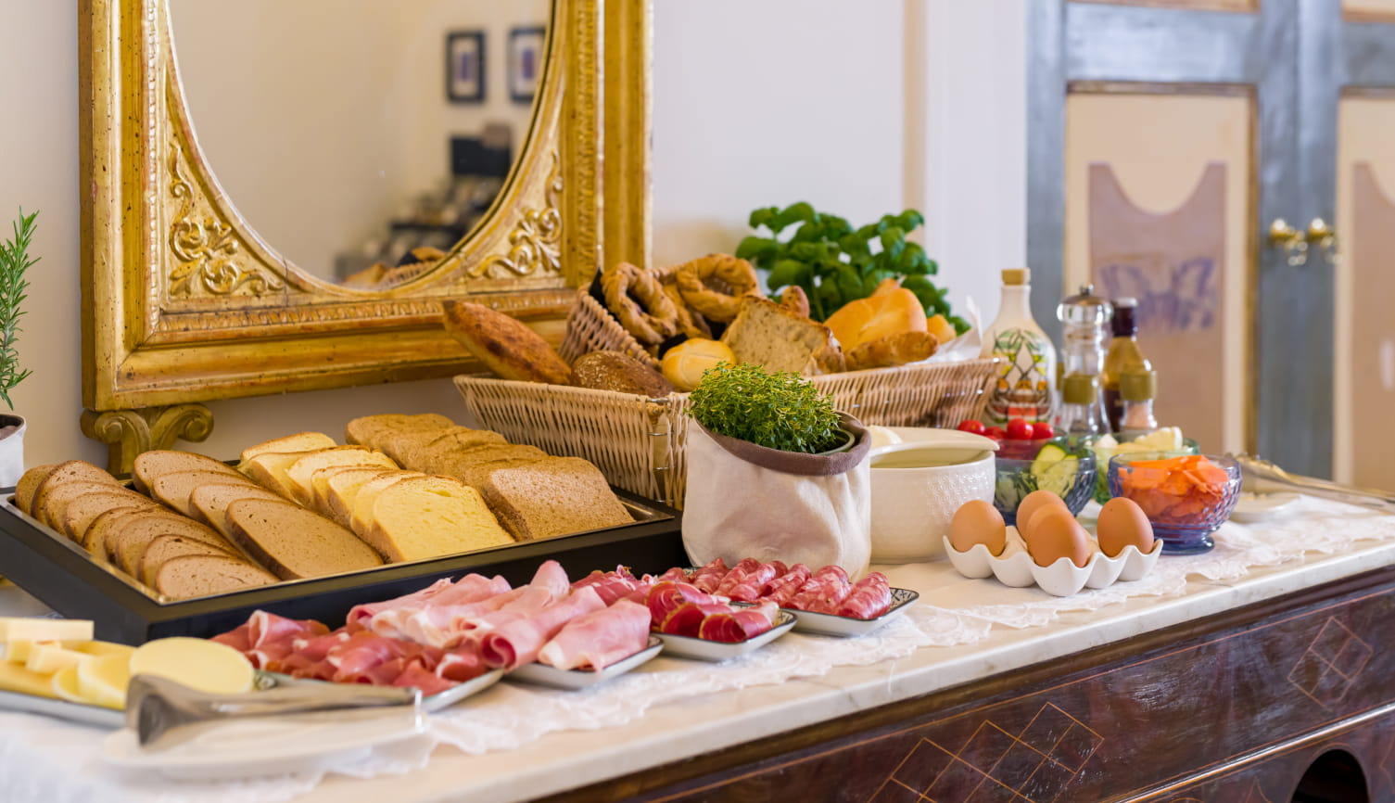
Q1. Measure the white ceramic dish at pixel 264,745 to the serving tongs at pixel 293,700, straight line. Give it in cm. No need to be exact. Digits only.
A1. 4

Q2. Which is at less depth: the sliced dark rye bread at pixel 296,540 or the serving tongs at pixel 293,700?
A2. serving tongs

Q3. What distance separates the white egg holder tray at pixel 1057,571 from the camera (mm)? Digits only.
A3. 1514

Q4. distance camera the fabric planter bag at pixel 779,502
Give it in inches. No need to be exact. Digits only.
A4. 59

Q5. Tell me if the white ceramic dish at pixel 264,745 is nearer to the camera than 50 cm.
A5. Nope.

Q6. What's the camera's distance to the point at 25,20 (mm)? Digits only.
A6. 1663

